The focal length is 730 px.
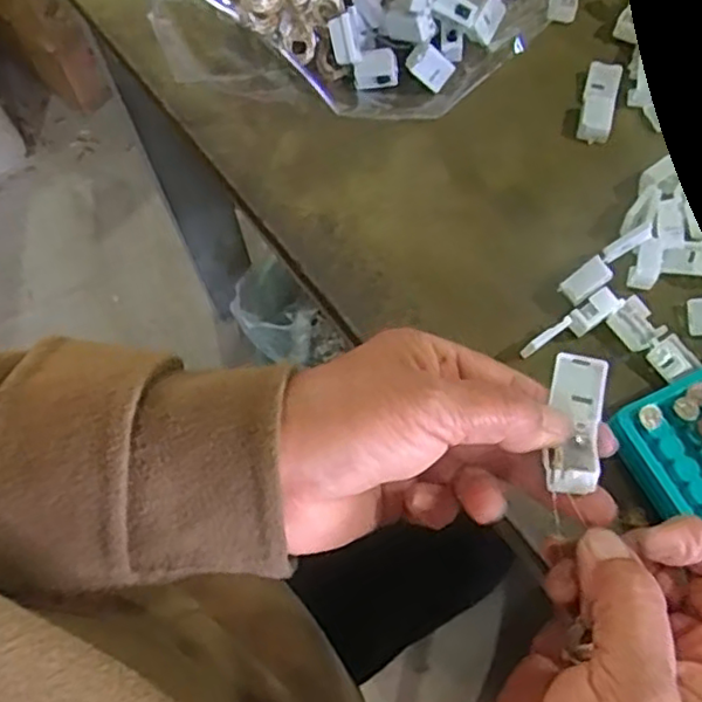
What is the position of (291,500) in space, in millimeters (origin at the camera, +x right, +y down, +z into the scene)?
(-20, 49, 240)

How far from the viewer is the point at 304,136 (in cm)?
43.5

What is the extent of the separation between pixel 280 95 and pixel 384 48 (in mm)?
69

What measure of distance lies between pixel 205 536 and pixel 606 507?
5.51 inches

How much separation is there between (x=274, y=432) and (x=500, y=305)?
0.199m

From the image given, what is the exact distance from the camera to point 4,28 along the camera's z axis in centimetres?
129.0

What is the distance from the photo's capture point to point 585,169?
1.391ft

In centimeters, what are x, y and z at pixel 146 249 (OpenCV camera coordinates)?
(-35.6, -17.7, 126.6)

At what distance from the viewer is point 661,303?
1.275 ft

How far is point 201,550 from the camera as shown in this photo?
0.799 ft

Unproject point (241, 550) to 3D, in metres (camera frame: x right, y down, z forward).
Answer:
(-0.036, 0.066, 0.241)

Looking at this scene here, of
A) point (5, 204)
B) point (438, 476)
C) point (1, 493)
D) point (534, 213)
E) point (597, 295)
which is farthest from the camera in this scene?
point (5, 204)

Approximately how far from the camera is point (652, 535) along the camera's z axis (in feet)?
0.786

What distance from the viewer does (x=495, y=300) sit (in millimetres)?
392

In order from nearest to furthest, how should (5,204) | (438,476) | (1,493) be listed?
1. (1,493)
2. (438,476)
3. (5,204)

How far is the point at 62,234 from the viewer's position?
125.7cm

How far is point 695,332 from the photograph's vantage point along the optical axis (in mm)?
377

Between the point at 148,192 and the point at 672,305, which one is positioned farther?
the point at 148,192

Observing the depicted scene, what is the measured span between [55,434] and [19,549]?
1.60 inches

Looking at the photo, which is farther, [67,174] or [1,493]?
[67,174]

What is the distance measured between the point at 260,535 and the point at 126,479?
4.7 cm

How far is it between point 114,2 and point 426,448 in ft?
1.287
